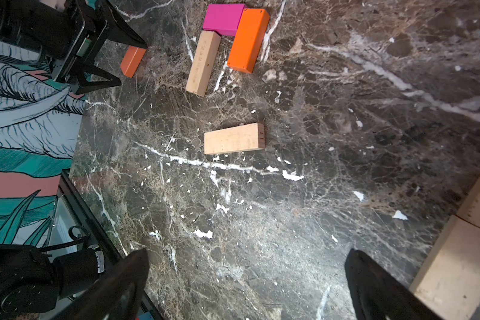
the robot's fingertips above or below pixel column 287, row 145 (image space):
below
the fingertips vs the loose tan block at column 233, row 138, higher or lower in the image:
lower
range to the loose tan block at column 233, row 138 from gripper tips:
138 mm
